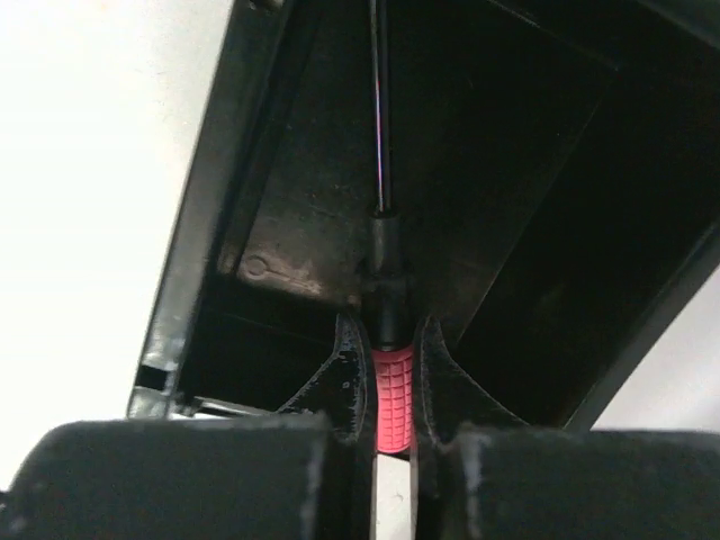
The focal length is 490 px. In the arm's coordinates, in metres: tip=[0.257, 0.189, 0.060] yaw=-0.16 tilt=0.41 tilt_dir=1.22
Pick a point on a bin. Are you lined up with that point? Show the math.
Bin: at (205, 181)
Spot straight below the gripper: (387, 254)
Error right in the picture ≈ -0.042 m
Error up in the picture ≈ 0.054 m
Picture right, in the arm's axes = (cos(yaw), sin(yaw)) = (cos(-0.16), sin(-0.16)) = (0.987, -0.159)
Picture up, in the arm's axes = (-sin(yaw), cos(yaw)) = (0.159, 0.987)
Move = error right × picture right + error up × picture up = -0.042 × (0.987, -0.159) + 0.054 × (0.159, 0.987) = (-0.033, 0.060) m
New position = tip + move = (0.257, 0.189) + (-0.033, 0.060) = (0.224, 0.249) m
Length of the move = √((-0.033)² + 0.060²) = 0.068 m
Lined up (within 0.02 m)? 0.068 ≥ 0.02, so no
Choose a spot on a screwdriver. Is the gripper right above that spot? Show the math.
Screwdriver: at (388, 282)
Spot straight below the gripper: (387, 254)
Error right in the picture ≈ -0.004 m
Error up in the picture ≈ 0.025 m, ignoring height (the point only appears below the landing spot because of the viewpoint)
Picture right, in the arm's axes = (cos(yaw), sin(yaw)) = (cos(-0.16), sin(-0.16)) = (0.987, -0.159)
Picture up, in the arm's axes = (-sin(yaw), cos(yaw)) = (0.159, 0.987)
Move = error right × picture right + error up × picture up = -0.004 × (0.987, -0.159) + 0.025 × (0.159, 0.987) = (0.000, 0.025) m
New position = tip + move = (0.257, 0.189) + (0.000, 0.025) = (0.257, 0.214) m
Length of the move = √(0.000² + 0.025²) = 0.025 m
Lined up (within 0.02 m)? 0.025 ≥ 0.02, so no
